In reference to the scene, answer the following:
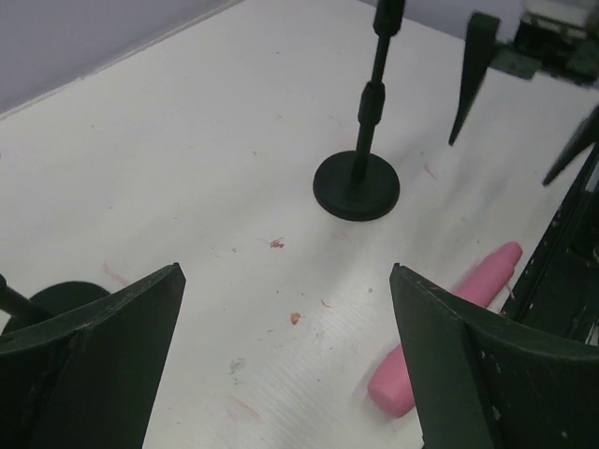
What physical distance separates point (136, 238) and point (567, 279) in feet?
1.614

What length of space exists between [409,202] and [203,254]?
259mm

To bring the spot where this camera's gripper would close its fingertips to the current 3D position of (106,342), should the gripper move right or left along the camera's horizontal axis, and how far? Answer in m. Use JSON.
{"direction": "left", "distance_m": 0.043}

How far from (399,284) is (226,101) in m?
0.513

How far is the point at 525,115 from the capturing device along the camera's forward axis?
56.0 centimetres

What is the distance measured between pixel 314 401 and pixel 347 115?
0.403 m

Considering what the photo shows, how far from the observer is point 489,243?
1.402 ft

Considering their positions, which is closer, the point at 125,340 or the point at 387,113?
the point at 125,340

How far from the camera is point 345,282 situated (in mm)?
398

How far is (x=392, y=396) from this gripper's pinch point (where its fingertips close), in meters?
0.204

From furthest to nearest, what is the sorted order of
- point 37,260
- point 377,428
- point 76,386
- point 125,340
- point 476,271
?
point 37,260
point 476,271
point 377,428
point 125,340
point 76,386

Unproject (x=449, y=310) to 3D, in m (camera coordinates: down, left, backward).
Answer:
(0.021, -0.039, -0.096)

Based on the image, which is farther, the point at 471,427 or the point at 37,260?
the point at 37,260

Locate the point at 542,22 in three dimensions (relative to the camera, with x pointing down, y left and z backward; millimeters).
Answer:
(-149, -174, -262)

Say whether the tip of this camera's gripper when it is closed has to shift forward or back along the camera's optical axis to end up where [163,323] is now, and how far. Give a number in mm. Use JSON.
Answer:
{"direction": "back", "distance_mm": 20}

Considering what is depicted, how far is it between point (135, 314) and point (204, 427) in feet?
0.856

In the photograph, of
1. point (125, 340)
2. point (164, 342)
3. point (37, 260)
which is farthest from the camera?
point (37, 260)

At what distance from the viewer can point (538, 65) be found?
11.78 inches

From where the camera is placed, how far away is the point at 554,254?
16.53 inches

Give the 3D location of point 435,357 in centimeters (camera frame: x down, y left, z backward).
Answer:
(3.6, -3.7, -10.1)

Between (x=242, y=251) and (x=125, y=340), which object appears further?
(x=242, y=251)

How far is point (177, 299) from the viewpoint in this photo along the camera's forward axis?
0.143m

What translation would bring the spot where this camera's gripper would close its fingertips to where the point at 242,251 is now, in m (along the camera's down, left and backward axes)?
(0.007, 0.061, -0.270)

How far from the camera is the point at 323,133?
53.3 cm

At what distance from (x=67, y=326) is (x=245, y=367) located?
28.3 centimetres

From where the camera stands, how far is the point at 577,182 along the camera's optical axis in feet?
1.580

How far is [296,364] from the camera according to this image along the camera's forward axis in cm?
34.9
